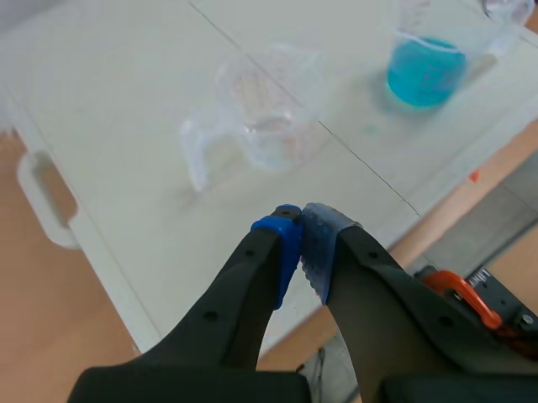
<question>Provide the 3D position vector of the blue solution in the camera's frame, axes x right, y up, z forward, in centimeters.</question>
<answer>(14.7, 12.7, 31.4)</answer>
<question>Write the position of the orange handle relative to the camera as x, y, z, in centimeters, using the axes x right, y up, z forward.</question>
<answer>(25.4, -10.7, 48.7)</answer>
